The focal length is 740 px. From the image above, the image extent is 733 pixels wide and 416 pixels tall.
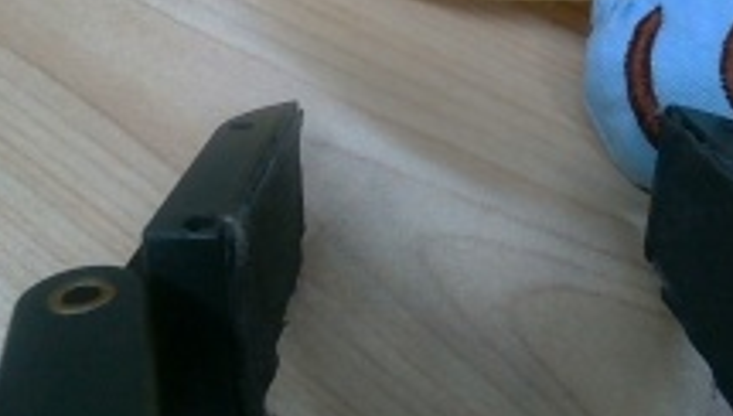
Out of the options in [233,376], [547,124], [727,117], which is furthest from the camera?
[547,124]

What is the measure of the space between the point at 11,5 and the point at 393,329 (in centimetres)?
8.9

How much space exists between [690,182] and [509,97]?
44 millimetres

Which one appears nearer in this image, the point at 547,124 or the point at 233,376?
the point at 233,376

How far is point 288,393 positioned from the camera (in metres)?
0.10

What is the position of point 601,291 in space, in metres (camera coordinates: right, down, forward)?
(0.034, 0.012, 0.107)

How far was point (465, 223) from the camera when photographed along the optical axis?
0.11 metres

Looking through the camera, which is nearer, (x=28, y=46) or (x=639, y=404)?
(x=639, y=404)

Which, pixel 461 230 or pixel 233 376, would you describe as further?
pixel 461 230

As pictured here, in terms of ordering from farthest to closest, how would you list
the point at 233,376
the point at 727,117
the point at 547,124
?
the point at 547,124 → the point at 727,117 → the point at 233,376

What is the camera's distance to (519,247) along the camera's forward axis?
110mm

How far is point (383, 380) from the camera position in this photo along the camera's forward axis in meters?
0.10

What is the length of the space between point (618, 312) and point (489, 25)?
52 mm

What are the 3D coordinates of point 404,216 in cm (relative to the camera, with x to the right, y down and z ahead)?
(0.6, 0.1, 11.3)

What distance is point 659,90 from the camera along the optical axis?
9.9 centimetres

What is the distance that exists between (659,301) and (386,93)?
2.07 inches

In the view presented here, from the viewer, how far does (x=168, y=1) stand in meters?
0.13

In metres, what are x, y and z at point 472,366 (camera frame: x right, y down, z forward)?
(0.015, 0.022, 0.104)

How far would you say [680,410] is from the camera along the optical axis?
100mm

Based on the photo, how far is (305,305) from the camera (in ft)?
0.36

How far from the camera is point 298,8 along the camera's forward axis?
5.06 inches

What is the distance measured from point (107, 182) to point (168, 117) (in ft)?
0.05

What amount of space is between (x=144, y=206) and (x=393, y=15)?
0.171 ft
